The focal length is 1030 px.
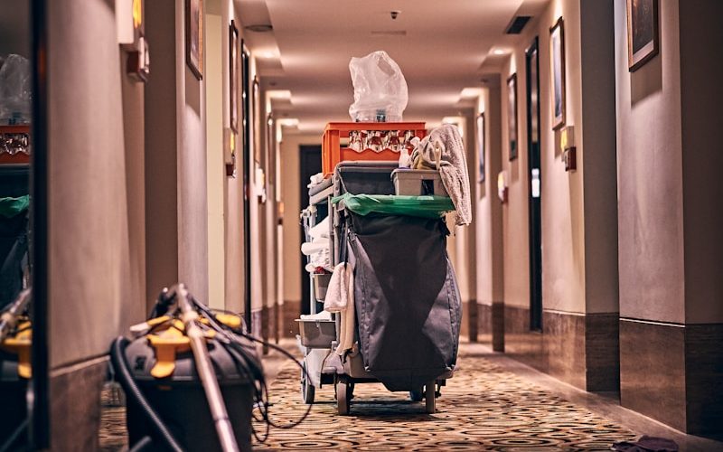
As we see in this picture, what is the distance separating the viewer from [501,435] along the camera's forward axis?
15.9 ft

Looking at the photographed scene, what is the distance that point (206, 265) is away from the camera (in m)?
5.85

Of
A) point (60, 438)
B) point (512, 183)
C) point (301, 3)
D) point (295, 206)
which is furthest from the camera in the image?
point (295, 206)

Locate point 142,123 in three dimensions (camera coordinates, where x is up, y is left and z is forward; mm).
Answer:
(409, 875, 4125)

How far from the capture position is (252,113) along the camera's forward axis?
32.4ft

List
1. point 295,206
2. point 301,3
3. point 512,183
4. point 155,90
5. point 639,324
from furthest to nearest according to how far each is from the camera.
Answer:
point 295,206 → point 512,183 → point 301,3 → point 639,324 → point 155,90

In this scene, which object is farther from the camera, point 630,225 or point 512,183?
point 512,183

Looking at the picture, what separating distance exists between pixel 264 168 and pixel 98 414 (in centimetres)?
884

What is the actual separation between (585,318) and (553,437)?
7.90ft

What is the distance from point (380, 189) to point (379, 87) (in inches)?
40.4

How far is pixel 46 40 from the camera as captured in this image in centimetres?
234

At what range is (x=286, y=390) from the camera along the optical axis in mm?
7078

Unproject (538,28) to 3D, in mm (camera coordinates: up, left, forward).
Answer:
(1698, -1520, 8891)

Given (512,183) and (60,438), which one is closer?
(60,438)

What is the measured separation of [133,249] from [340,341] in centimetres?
185

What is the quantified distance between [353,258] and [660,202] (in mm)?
1597

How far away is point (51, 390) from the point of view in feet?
8.08

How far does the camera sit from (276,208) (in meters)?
13.7

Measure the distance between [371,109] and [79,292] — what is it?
394cm

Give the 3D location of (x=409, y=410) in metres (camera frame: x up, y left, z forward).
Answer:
(-1.05, -0.28, 5.88)

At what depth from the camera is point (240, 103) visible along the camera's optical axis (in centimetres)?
856

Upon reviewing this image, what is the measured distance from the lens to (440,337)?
537 centimetres

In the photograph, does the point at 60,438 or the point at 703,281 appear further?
the point at 703,281
